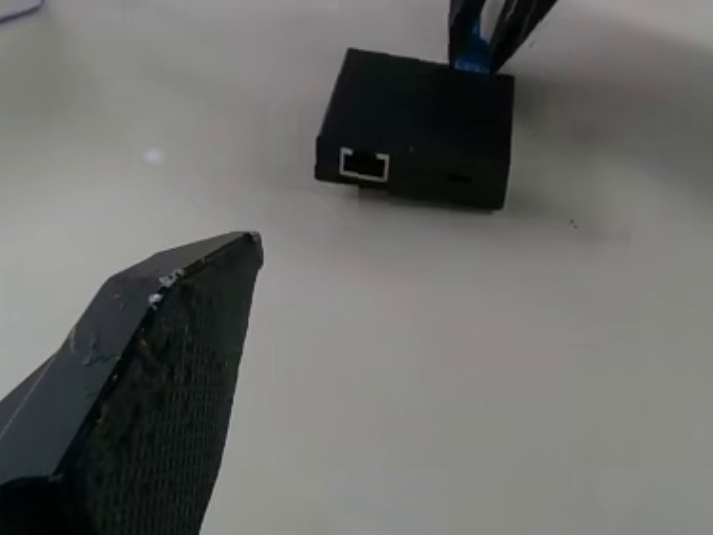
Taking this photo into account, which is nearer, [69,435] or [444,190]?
[69,435]

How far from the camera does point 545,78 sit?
231 millimetres

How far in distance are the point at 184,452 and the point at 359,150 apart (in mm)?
132

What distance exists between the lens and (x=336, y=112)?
208 millimetres

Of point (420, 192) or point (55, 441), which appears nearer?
point (55, 441)

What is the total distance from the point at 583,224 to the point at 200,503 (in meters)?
0.144

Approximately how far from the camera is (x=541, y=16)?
22.1 centimetres

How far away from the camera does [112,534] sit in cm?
6.6

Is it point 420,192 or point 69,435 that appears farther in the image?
point 420,192

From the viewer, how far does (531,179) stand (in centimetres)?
20.9

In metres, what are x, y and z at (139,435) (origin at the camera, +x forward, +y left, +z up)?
(0.069, 0.019, -0.015)

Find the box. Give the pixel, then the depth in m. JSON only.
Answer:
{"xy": [416, 129], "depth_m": 0.205}

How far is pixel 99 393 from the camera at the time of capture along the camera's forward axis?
6.5cm

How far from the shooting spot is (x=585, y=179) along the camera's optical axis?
20.7 cm

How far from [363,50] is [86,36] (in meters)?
0.093

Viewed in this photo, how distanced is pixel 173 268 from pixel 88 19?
0.204 metres

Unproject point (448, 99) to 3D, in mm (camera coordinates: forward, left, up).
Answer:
(213, -27, 49)

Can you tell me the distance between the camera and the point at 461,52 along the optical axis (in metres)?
0.228
